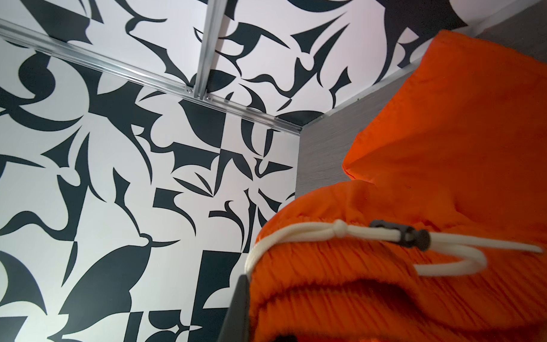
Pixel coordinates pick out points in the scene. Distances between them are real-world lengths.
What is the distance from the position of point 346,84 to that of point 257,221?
50.9 cm

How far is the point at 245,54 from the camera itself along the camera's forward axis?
501 mm

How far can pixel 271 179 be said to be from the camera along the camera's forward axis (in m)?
0.789

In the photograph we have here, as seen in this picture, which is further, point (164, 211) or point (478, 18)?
point (164, 211)

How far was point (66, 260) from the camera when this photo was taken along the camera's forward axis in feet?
1.612

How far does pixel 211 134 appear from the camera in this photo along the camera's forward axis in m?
0.702

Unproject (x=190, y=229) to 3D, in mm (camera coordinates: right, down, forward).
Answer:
(-269, 177, 639)

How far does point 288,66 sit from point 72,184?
649 millimetres

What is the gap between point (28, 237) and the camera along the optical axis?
0.464m

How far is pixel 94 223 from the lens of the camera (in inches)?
20.72

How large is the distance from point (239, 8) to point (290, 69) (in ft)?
0.620

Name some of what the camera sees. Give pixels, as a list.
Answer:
- waistband (360, 285)

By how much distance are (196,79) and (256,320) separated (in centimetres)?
62.9

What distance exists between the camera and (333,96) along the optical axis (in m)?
0.619

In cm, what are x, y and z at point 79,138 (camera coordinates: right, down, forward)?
(-54.3, -8.5, 53.4)

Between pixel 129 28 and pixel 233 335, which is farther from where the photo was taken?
pixel 129 28

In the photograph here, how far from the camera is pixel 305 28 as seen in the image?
1.375ft

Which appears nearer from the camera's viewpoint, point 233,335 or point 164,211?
point 233,335
